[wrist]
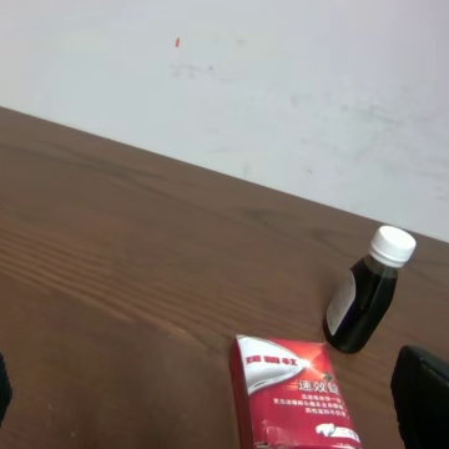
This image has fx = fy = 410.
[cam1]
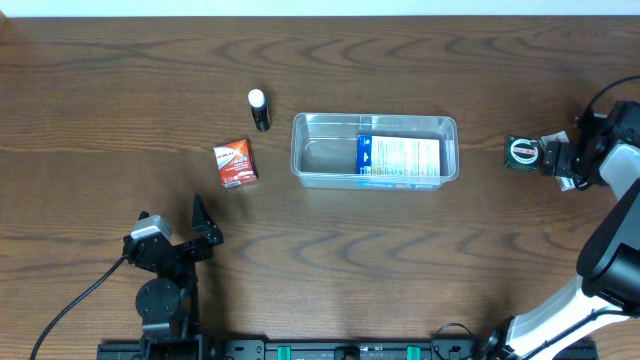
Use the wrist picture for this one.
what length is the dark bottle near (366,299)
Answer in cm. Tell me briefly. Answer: The estimate for the length of the dark bottle near (366,299) is 11.6 cm.
